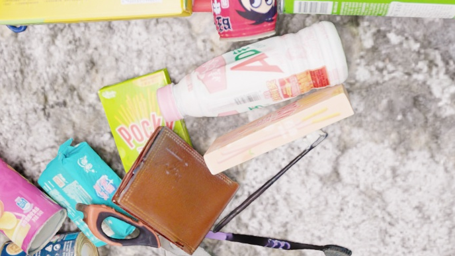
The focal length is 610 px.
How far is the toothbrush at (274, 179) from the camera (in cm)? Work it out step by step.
Edge pixels: (213, 231), (326, 132)
Physical span across the view ≈ 17.5 cm
Apparent span = √((326 - 213)² + (231 - 132)²) = 150 px
Distance from the camera = focal length × physical span / apparent span = 610 × 17.5 / 150 = 71.2 cm
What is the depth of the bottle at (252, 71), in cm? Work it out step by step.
Edge pixels: (158, 105), (343, 48)
Physical span across the view ≈ 20.6 cm
Apparent span = √((343 - 158)² + (105 - 48)²) = 194 px
Distance from the camera = focal length × physical span / apparent span = 610 × 20.6 / 194 = 64.8 cm
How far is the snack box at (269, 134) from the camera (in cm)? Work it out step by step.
Edge pixels: (204, 160), (347, 96)
Physical span across the view ≈ 16.8 cm
Apparent span = √((347 - 204)² + (160 - 96)²) = 157 px
Distance from the camera = focal length × physical span / apparent span = 610 × 16.8 / 157 = 65.3 cm
